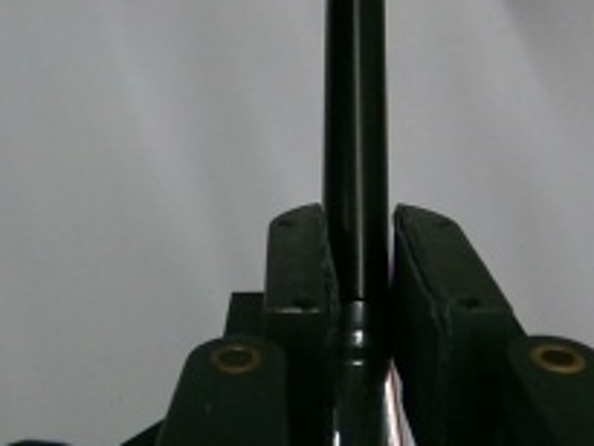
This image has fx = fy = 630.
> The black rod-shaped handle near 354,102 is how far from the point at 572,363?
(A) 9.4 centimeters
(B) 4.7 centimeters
B
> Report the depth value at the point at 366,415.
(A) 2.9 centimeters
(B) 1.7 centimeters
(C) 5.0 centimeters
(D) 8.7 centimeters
D
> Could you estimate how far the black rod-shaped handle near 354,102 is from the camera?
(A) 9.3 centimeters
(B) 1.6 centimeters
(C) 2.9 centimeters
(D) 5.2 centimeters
A
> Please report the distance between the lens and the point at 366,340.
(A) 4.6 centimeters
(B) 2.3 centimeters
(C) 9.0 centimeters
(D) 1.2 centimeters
C
